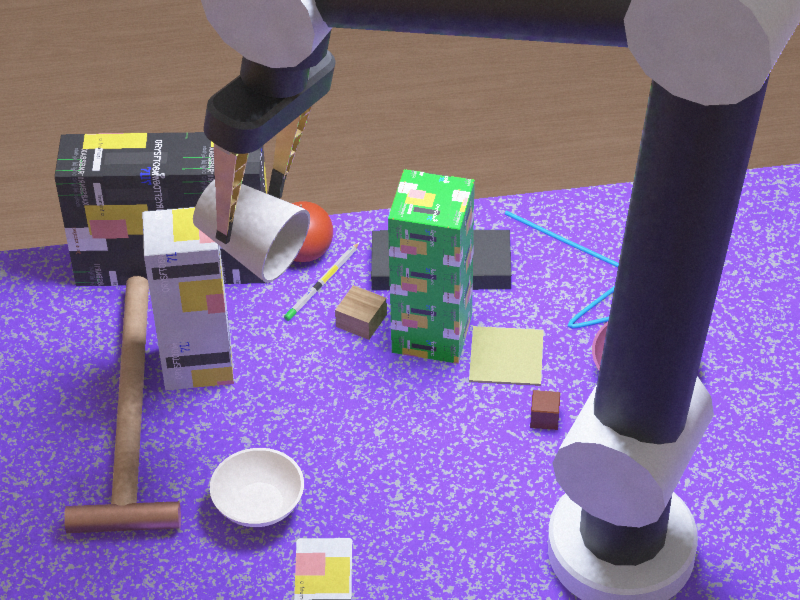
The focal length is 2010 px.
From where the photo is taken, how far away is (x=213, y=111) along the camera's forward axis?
169.5 cm

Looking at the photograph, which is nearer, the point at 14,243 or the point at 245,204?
the point at 245,204

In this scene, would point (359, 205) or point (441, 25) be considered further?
point (359, 205)

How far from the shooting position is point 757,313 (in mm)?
2137

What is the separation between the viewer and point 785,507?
6.450 feet

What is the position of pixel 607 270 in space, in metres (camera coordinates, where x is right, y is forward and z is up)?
(0.226, 2.182, 0.032)

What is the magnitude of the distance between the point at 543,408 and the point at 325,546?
0.263 m

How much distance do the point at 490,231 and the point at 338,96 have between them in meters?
1.254

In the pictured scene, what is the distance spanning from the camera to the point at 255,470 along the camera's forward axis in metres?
1.991

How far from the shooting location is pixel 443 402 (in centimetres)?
206.2

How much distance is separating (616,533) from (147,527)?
1.493 feet

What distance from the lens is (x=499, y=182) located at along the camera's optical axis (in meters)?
3.254

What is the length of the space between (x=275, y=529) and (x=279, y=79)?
1.589 ft

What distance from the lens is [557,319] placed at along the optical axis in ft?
7.006

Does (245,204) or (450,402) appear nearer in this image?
(245,204)

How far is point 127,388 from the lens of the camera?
2047 millimetres

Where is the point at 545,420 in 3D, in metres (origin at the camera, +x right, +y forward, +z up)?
(0.147, 2.025, -0.122)
